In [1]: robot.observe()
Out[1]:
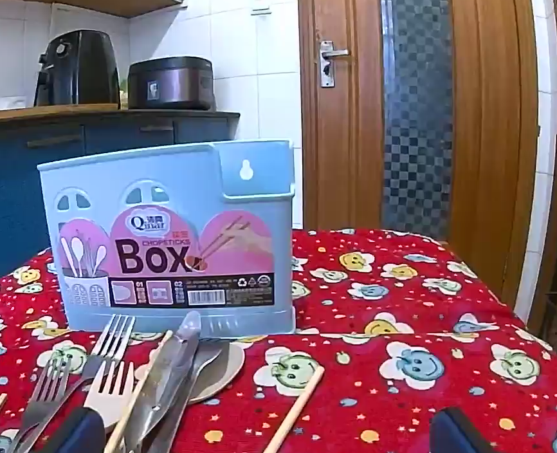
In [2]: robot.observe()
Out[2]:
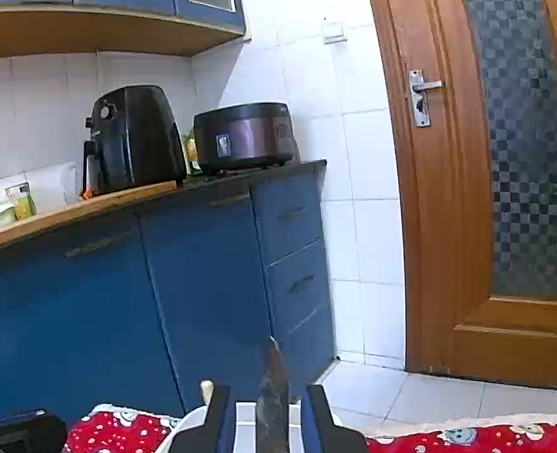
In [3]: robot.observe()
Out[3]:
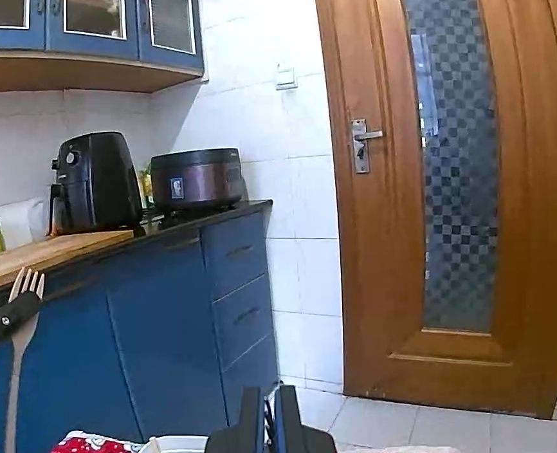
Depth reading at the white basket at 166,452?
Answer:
14.9 inches
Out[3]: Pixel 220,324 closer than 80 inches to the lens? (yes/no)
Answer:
yes
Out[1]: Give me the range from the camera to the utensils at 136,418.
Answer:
6.7 inches
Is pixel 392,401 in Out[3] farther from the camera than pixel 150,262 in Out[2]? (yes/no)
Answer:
yes
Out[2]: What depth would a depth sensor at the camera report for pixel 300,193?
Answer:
50.7 inches
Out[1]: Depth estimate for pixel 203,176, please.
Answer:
10.0 inches
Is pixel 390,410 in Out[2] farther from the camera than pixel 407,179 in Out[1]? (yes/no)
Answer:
no
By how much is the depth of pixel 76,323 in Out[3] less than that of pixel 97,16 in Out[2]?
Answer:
6.1 inches
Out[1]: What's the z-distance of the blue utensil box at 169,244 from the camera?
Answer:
10.2 inches
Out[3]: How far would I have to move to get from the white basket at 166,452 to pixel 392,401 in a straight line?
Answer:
49.7 inches
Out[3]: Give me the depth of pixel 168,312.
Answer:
40.2 inches
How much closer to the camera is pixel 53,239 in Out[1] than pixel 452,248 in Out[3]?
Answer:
37.8 inches
